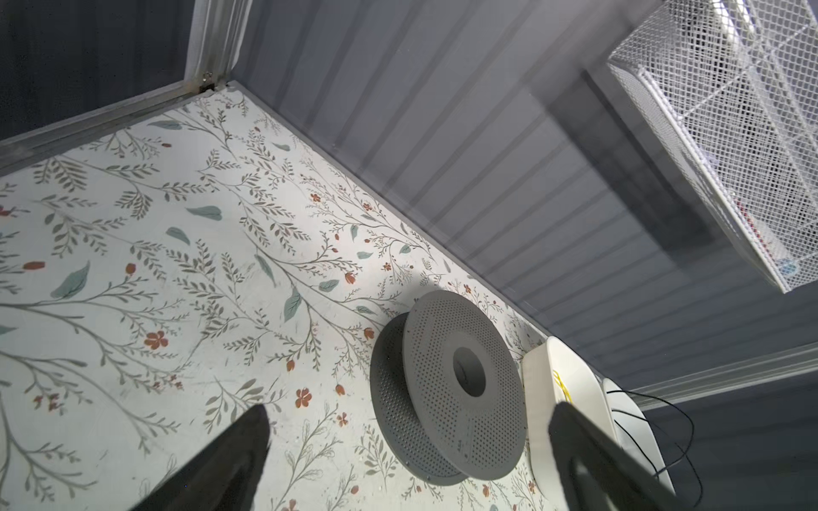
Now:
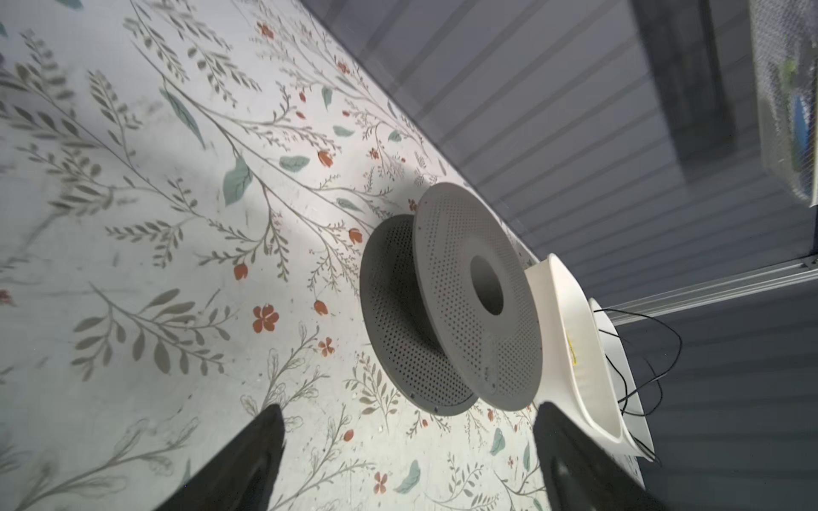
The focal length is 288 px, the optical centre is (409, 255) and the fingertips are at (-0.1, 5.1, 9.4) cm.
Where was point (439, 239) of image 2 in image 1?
[425, 337]
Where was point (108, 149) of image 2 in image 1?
[227, 297]
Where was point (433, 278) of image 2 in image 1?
[417, 369]
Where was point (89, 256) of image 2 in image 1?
[215, 360]
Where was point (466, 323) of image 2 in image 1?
[443, 404]
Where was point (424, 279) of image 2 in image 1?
[409, 370]
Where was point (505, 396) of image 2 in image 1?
[477, 466]
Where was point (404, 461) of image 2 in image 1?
out of view
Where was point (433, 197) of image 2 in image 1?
[422, 305]
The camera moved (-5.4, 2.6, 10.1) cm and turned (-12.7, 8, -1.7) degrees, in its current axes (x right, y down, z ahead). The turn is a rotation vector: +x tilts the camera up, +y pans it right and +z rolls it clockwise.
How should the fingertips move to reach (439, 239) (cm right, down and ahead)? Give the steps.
Match in image 1: (425, 337)
Lens distortion: small
With the camera's turn undone = (425, 337) rotated by (12.7, -8, 1.7) degrees = (383, 271)
Parallax in x = 383 − 439 = -56 px
Pixels from centre = 383 − 409 = -26 px
Depth = (focal length × move right − pixels from centre × move ahead) / parallax = (288 × (-5.4) − (-26) × 10.1) / (-56) = (-1555.2 − (-262.6)) / (-56) = -1292.6 / (-56) = 23.1 cm
Right of the camera = (x − centre x) × depth / focal length = (439 − 409) × 23.1 / 288 = 2.4 cm
Down from the camera = (y − centre y) × depth / focal length = (239 − 255) × 23.1 / 288 = -1.3 cm
From the fingertips = (right, down, depth) − fingertips = (2.4, -1.3, 23.1) − (-0.1, 5.1, 9.4) = (2.5, -6.4, 13.7) cm
Would the fingertips close on that exact spot? no
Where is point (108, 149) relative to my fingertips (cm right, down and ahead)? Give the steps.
Match in image 1: (227, 297)
Lens distortion: small, but non-square pixels can throw off triangulation
Estimated depth ≈ 15.3 cm
Right of the camera ≈ -16.1 cm
Down from the camera ≈ -5.3 cm
From the fingertips = (right, down, depth) − fingertips = (-16.1, -5.3, 15.3) − (-0.1, 5.1, 9.4) = (-16.0, -10.4, 5.9) cm
Would the fingertips close on that exact spot? no
